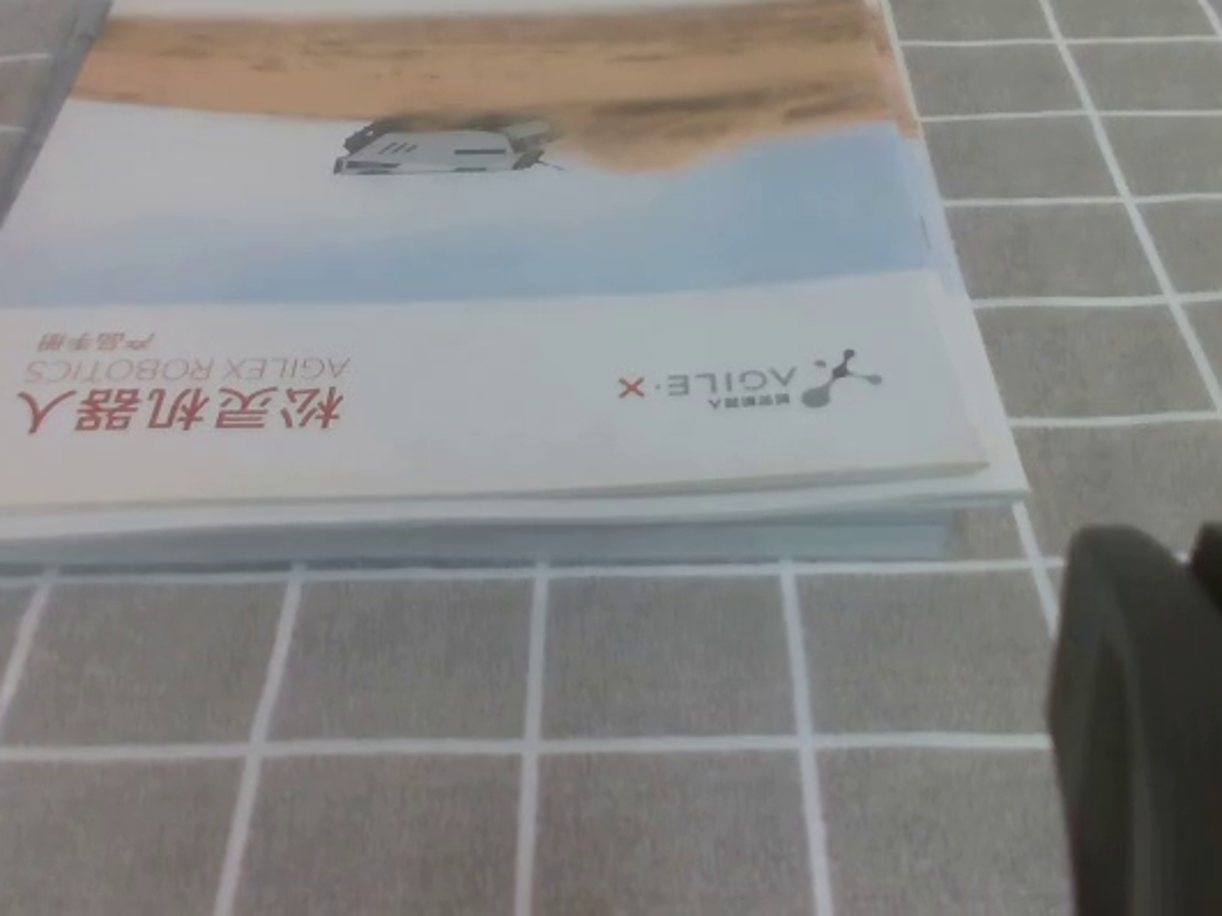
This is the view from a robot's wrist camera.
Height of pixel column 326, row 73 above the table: 1.7 centimeters
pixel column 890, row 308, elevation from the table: 1.9 centimeters
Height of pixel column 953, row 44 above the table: 0.0 centimeters
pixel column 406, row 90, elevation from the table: 1.7 centimeters
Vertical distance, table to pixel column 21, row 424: 1.8 centimeters
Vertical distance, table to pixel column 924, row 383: 1.9 centimeters
